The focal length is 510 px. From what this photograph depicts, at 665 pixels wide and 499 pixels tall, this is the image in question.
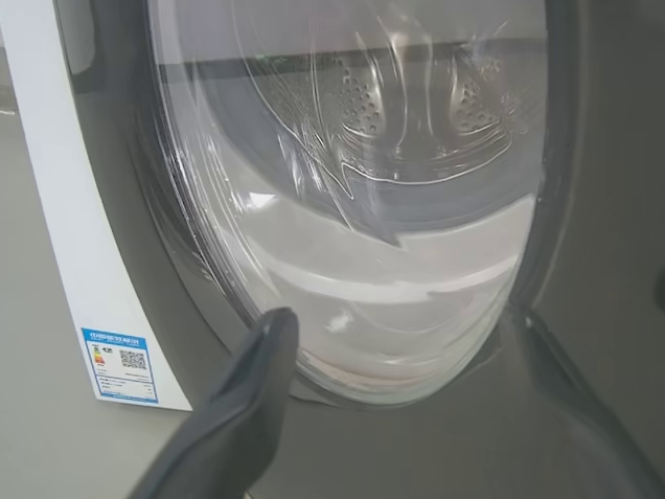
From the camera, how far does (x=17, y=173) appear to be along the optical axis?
3.442ft

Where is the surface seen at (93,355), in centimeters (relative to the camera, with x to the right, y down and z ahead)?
(-24.6, 11.1, 59.0)

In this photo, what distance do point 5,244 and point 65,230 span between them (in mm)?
466

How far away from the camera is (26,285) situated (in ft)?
2.659

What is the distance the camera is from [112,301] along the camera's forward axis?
541 millimetres

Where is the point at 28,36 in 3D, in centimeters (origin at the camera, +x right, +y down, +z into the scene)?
(-21.7, -15.4, 39.8)

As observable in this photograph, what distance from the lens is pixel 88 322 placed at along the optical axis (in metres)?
0.563

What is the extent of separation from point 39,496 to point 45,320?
0.259 meters

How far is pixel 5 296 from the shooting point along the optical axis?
2.578ft

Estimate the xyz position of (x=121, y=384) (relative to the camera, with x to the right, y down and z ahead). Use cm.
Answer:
(-22.6, 14.8, 61.2)

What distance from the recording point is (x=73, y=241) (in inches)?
19.82

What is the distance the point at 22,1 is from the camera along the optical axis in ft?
1.260

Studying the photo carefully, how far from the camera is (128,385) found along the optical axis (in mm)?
611

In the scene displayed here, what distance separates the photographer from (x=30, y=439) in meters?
0.612
